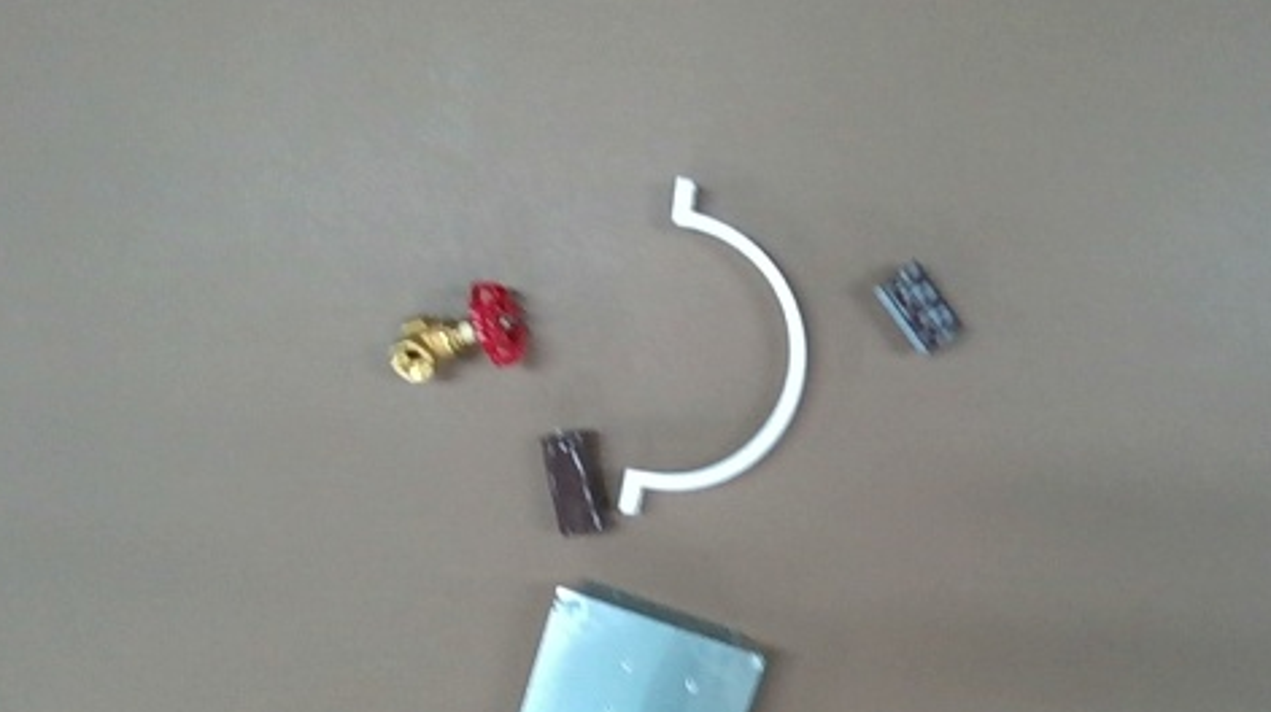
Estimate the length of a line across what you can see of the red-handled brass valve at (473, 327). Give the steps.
Actual span ~ 7.3 cm
Endpoints: (401, 341), (523, 318)
Span in pixels = sqrt((523 - 401)**2 + (341 - 318)**2) = 124 px
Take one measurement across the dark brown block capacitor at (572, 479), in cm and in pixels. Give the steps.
Actual span ~ 6.2 cm
Endpoints: (566, 429), (580, 531)
Span in pixels = sqrt((580 - 566)**2 + (531 - 429)**2) = 103 px
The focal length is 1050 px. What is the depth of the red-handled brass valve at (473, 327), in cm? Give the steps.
Distance from the camera = focal length * actual span / span in pixels = 1050 * 7.3 / 124 = 61.8 cm
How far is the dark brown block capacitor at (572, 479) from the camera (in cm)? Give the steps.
Distance from the camera = focal length * actual span / span in pixels = 1050 * 6.2 / 103 = 63.2 cm
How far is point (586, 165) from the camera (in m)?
0.621
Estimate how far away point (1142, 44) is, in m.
0.585
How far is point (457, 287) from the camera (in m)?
0.640
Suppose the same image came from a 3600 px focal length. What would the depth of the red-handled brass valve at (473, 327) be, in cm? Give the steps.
Distance from the camera = focal length * actual span / span in pixels = 3600 * 7.3 / 124 = 211.9 cm
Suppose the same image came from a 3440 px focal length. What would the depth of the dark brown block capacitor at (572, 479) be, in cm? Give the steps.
Distance from the camera = focal length * actual span / span in pixels = 3440 * 6.2 / 103 = 207.1 cm
